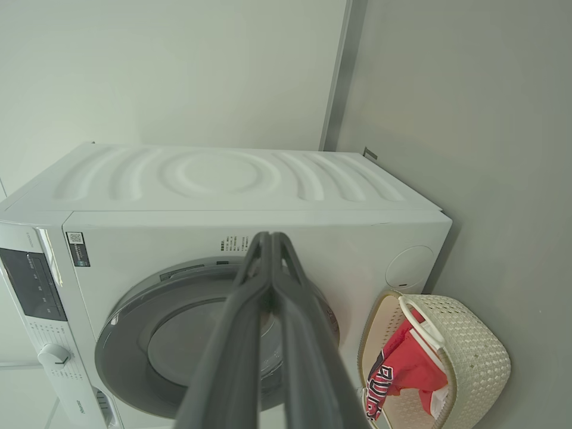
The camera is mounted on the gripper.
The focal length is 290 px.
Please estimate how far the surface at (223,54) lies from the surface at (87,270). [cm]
67.6 centimeters
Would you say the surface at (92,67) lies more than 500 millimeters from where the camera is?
yep
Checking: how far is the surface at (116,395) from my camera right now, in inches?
18.4 inches
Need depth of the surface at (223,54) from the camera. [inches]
31.6 inches
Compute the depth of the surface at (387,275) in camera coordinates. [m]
0.556 meters
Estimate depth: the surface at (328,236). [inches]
18.8 inches
